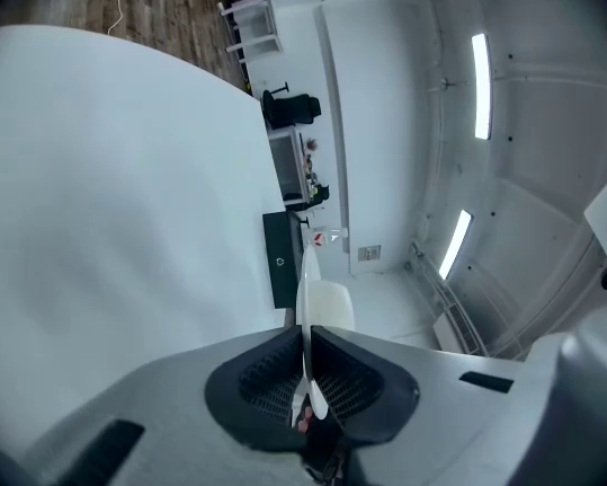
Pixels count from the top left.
(1) What's the camera's distance to the black box at (x=278, y=259) (meters)?
Solution: Around 0.39 m
(2) Can you tell if the spot at pixel (x=310, y=106) is more than 1 m away from the camera? Answer yes or no.
Solution: Yes
(3) Under 5.2 m from the camera, the spot at pixel (x=333, y=195)? Answer yes or no.
Solution: Yes
(4) distance camera the spot at pixel (x=330, y=202)
Use meters.
Solution: Around 3.22 m
(5) Could you check if the spot at pixel (x=437, y=241) is closer to the camera than 2.1 m? Answer yes or no.
Solution: No
(6) 7 m — is the spot at pixel (x=375, y=256) closer than that to the camera? Answer yes or no.
Solution: Yes
